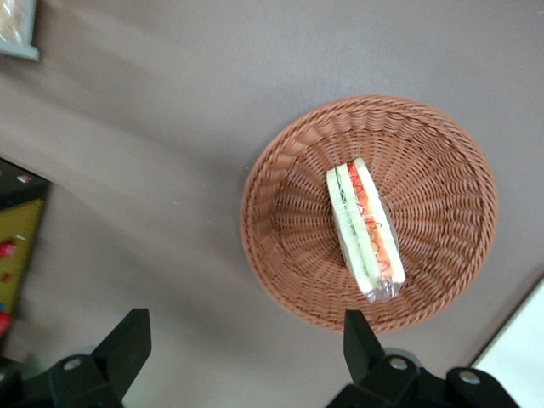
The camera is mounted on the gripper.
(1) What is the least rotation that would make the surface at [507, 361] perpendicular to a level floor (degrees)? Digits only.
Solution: 90
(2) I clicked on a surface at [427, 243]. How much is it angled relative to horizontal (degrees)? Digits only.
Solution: 4
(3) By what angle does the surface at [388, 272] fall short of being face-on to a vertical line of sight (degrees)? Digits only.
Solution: 30
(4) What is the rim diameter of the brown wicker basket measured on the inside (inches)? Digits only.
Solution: 10.8
